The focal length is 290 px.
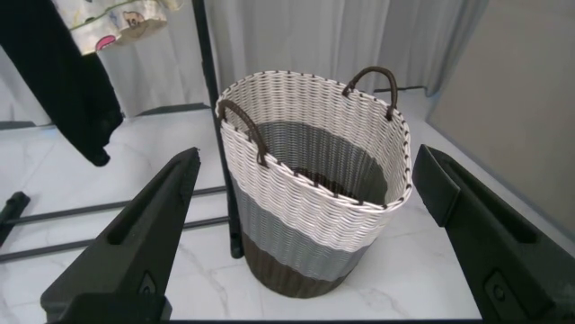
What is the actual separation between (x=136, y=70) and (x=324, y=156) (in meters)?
1.05

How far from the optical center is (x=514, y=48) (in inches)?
40.27

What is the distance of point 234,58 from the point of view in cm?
134.5

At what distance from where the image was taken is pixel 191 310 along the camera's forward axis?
740mm

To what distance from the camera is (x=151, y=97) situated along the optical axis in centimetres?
144.4

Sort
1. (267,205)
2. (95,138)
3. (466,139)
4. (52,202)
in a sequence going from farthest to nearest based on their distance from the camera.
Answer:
1. (466,139)
2. (52,202)
3. (95,138)
4. (267,205)

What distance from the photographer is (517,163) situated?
1.03 metres

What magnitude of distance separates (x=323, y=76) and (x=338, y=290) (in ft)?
3.56

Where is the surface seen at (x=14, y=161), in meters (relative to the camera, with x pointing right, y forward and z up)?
(-1.109, 1.173, 0.005)

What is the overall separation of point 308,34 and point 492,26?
739 mm

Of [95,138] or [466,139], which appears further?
[466,139]

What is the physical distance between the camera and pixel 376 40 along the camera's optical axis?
1.38 m

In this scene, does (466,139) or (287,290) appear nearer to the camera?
(287,290)

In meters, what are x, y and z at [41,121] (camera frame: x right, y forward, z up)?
(-1.140, 1.340, 0.195)

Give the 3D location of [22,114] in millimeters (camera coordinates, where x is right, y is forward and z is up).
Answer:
(-1237, 1349, 226)

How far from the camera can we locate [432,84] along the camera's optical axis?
162.5cm

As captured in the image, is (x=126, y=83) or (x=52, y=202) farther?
(x=126, y=83)

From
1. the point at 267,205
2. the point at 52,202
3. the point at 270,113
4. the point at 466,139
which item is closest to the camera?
the point at 267,205

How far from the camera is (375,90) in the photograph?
5.431 feet

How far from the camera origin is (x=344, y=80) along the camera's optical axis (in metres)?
1.54

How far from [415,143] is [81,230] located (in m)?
1.34

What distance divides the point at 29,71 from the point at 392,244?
38.59 inches

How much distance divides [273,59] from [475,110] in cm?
92.0
